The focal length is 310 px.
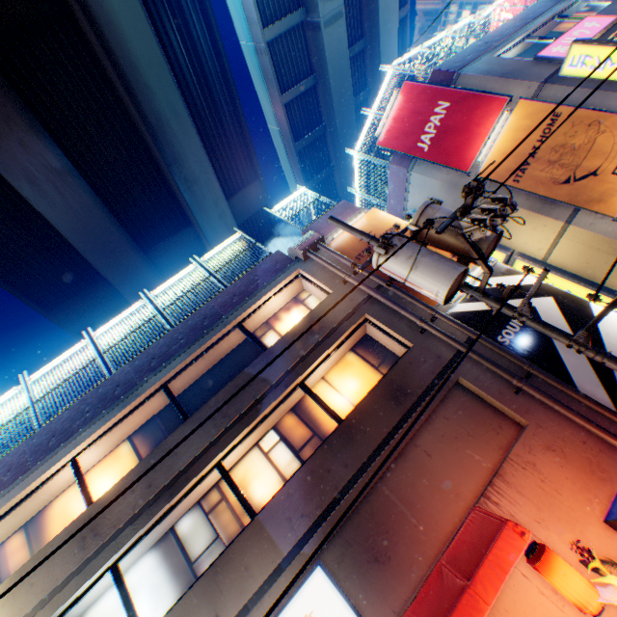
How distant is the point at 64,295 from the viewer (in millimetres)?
19484

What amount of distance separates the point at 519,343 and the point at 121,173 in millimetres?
21246

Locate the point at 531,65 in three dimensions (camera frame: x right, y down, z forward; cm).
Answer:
(818, -892, 1130)

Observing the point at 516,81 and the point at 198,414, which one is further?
the point at 516,81

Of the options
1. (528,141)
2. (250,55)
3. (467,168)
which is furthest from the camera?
(250,55)

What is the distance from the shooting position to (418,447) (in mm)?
7145

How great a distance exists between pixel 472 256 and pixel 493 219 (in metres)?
0.93

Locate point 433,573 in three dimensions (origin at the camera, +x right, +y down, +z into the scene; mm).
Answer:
(2218, 4701, 5480)

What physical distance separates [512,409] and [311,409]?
4.93 meters

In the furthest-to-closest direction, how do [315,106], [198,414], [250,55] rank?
[315,106]
[250,55]
[198,414]

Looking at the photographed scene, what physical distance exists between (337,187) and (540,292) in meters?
24.4

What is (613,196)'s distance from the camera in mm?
9195

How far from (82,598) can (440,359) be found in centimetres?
956

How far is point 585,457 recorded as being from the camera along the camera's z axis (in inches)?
248

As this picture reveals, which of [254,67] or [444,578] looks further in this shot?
[254,67]

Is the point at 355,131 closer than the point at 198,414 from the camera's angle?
No

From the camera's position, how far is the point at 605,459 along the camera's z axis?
6.23 meters

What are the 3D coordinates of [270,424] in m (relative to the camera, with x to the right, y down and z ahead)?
(-1.07, 3.26, 8.66)

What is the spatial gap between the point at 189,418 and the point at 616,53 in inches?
641

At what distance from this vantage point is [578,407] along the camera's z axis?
686 centimetres

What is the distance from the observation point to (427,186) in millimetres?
12945

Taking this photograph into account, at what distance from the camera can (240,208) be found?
81.4ft

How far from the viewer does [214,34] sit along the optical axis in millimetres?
17812
